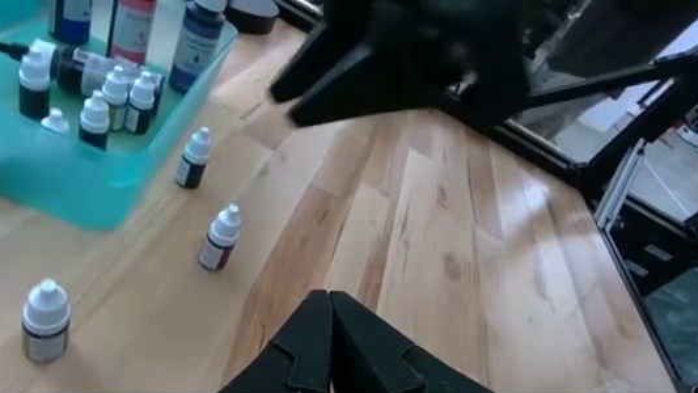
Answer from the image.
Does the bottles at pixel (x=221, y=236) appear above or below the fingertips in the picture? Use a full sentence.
In the picture, the bottles at pixel (x=221, y=236) is above the fingertips.
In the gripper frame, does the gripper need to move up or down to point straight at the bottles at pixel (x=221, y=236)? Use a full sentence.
To aim directly at the bottles at pixel (x=221, y=236), the end effector must shift, in its own frame, down.
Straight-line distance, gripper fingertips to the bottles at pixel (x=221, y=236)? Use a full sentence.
The bottles at pixel (x=221, y=236) are located 16.5 cm from the end effector's fingertips.
